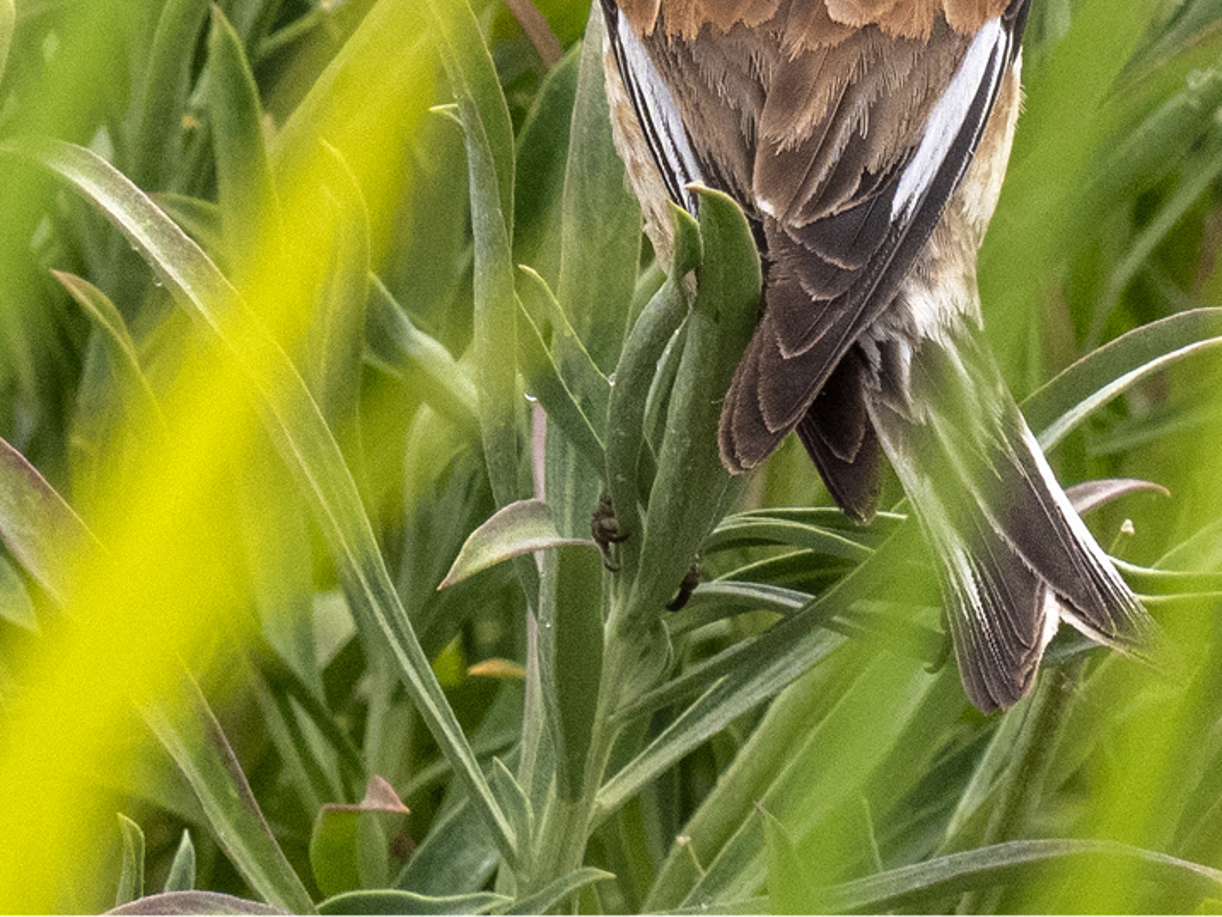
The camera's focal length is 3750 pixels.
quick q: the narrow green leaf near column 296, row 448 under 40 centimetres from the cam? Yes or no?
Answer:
yes
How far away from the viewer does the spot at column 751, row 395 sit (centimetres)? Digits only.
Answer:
31.2
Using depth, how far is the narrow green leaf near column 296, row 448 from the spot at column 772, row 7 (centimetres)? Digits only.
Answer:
5.9
